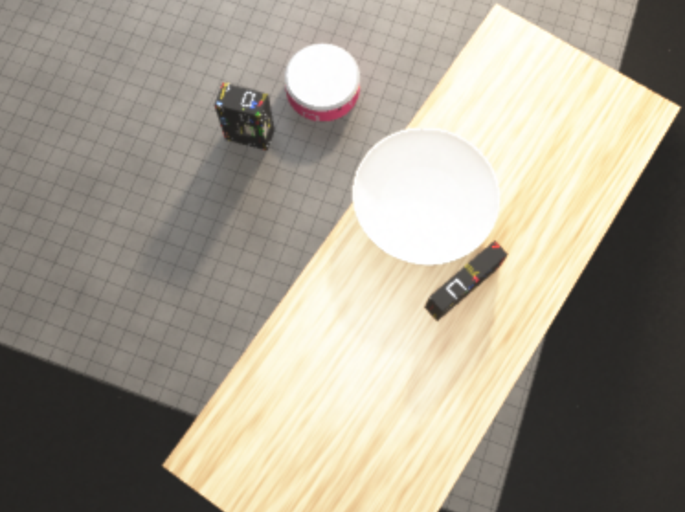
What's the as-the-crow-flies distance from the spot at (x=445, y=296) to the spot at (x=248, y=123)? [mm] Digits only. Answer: 274
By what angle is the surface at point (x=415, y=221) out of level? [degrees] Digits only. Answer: 0
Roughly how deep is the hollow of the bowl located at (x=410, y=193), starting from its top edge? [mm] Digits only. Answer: 40
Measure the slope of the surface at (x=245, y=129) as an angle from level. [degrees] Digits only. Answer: 90
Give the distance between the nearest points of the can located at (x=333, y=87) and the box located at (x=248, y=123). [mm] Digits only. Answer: 32
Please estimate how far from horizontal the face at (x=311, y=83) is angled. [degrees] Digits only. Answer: 0
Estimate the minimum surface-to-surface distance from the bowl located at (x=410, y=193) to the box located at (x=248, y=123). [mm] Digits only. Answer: 109
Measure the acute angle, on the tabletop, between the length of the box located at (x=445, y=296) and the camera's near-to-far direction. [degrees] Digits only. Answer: 50
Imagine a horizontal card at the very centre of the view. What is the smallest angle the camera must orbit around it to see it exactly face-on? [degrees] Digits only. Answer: 17
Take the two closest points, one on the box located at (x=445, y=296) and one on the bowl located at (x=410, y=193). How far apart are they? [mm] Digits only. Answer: 7
